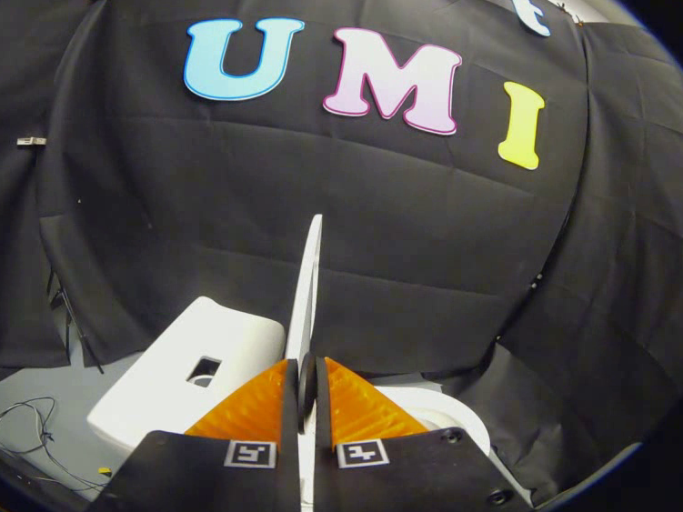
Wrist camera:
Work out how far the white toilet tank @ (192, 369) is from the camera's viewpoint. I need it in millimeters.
Looks like 383 mm.
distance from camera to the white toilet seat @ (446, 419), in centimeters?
Approximately 55.9 cm.
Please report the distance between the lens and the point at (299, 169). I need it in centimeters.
Somewhere near 75.5 cm.
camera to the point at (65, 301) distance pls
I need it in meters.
The point at (65, 301) sits about 0.749 m away.
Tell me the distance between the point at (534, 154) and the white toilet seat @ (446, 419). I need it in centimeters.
~90.5 cm
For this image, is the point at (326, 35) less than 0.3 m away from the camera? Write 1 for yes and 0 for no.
0
